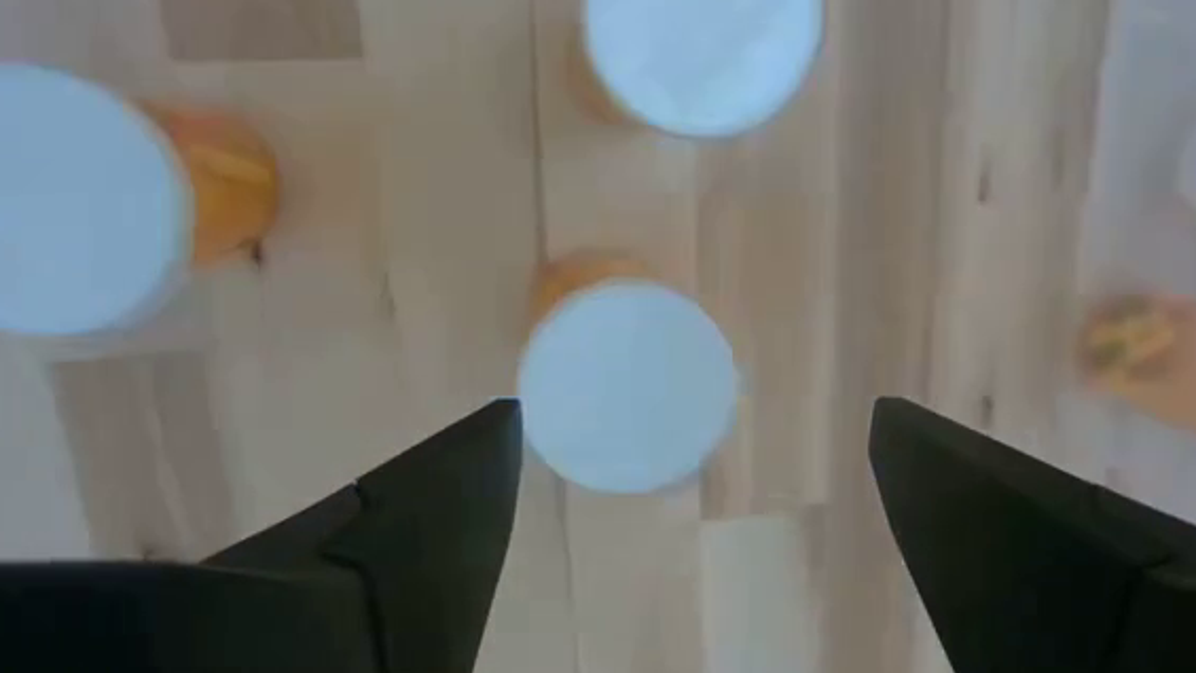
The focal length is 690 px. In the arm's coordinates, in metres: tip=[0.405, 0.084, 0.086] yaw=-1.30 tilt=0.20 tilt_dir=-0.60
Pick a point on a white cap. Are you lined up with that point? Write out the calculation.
White cap: pixel (73, 199)
Where the gripper would land: (663, 363)
Gap right in the image: about -0.102 m
Gap up in the image: about 0.033 m
Image right, in the arm's axes = (cos(yaw), sin(yaw)) = (cos(-1.30), sin(-1.30)) = (0.267, -0.964)
Image up, in the arm's axes = (-sin(yaw), cos(yaw)) = (0.964, 0.267)
Move = gap right * image right + gap up * image up = -0.102 * (0.267, -0.964) + 0.033 * (0.964, 0.267) = (0.005, 0.107) m
New position = tip + move = (0.405, 0.084) + (0.005, 0.107) = (0.410, 0.191) m
Distance to move = sqrt(0.005^2 + 0.107^2) = 0.107 m
Lined up (within 0.02 m)? 0.107 >= 0.02, so no
